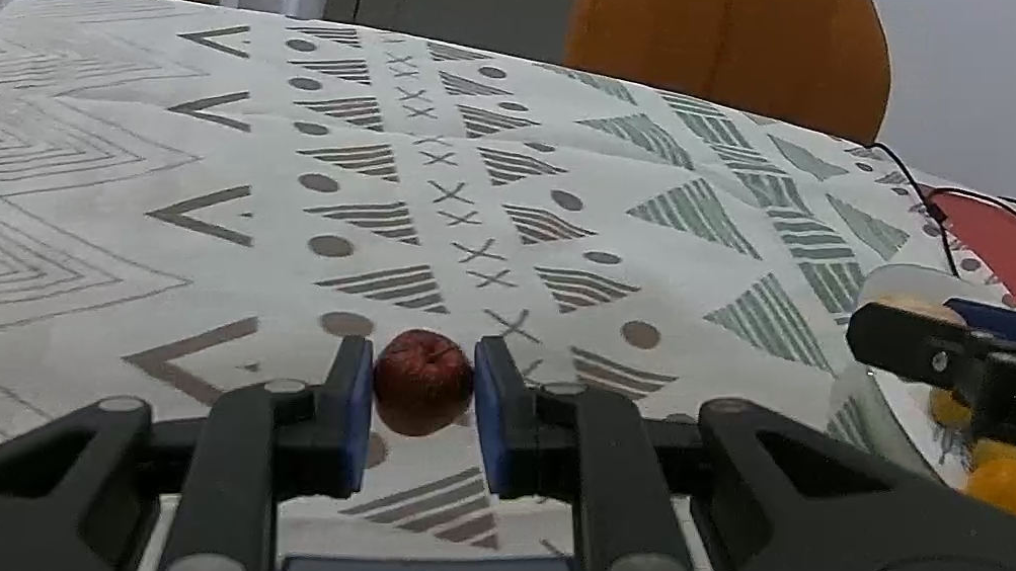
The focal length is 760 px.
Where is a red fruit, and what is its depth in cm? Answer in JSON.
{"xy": [420, 375], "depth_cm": 13.7}
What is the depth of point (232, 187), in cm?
31.1
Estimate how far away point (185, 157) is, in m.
0.322
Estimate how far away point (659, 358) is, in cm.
28.9
